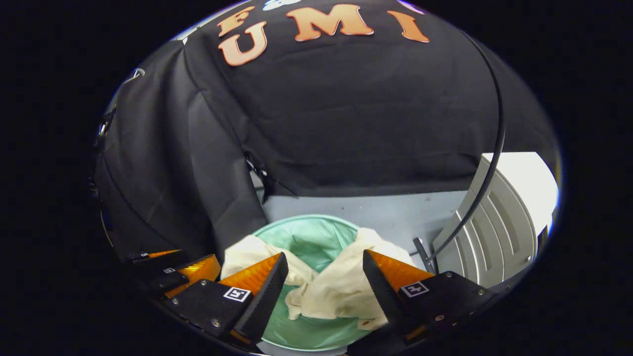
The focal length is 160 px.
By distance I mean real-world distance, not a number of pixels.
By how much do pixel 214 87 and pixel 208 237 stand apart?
1.076 metres

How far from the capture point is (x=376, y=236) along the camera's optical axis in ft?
0.956

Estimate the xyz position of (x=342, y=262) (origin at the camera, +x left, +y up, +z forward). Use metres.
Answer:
(-0.054, -0.203, 0.307)

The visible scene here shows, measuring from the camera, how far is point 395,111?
681 millimetres

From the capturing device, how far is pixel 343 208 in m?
1.133

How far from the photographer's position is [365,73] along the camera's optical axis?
0.557 metres

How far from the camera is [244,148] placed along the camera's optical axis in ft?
3.274

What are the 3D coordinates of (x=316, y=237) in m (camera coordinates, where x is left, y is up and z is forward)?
(0.007, -0.170, 0.405)

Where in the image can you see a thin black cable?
(500, 128)

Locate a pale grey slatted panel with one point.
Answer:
(499,232)

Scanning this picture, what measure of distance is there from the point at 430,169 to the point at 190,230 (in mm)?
1609

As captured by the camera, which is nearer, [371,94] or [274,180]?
[371,94]

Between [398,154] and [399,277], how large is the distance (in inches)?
37.51

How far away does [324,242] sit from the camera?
0.412 m

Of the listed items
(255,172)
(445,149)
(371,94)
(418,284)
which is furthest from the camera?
(255,172)

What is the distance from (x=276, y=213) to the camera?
4.022 ft

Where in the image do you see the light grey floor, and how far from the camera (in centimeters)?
[376,210], 103.9 centimeters

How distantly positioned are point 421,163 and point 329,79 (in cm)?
80.9

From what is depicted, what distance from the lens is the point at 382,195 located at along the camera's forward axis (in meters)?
1.112
